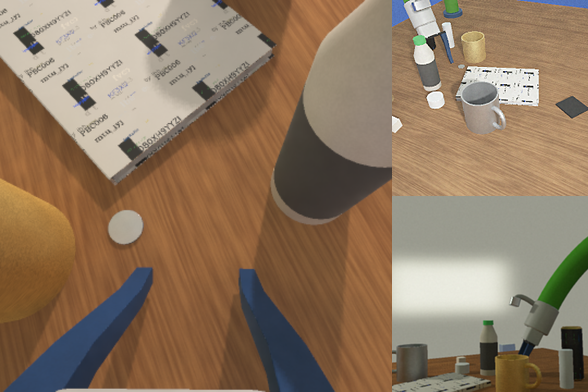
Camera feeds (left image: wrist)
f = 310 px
Operator: Vertical misalignment, gripper frame, to the coin: how much and which way?
[1] down: 0.9 inches
[2] up: 0.9 inches
Robot: [2]
Operator: For a straight-on approach to the book, what lateral and vertical repositioning does the gripper need first?
[1] right: 2.1 inches; up: 5.0 inches
[2] left: 2.1 inches; down: 5.0 inches
[3] left: 2.1 inches; up: 5.0 inches
[4] right: 2.1 inches; down: 5.0 inches
Robot: [3]
Operator: How much does the wrist need to advance for the fingertips to be even with the book?
[1] 0.8 inches
[2] 1.7 inches
[3] 2.6 inches
[4] 1.1 inches
Robot: [3]
